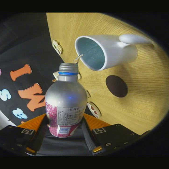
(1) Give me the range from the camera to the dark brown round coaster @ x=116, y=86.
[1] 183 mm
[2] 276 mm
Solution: 2
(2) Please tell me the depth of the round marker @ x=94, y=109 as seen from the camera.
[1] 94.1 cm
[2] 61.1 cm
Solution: 2
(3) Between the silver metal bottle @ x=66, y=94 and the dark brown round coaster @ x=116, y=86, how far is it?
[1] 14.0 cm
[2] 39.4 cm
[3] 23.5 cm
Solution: 3
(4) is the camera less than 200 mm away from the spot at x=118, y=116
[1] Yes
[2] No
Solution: 2
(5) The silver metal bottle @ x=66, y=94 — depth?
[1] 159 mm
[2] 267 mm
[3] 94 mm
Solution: 3
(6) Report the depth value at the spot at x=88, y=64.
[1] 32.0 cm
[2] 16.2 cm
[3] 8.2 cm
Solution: 2
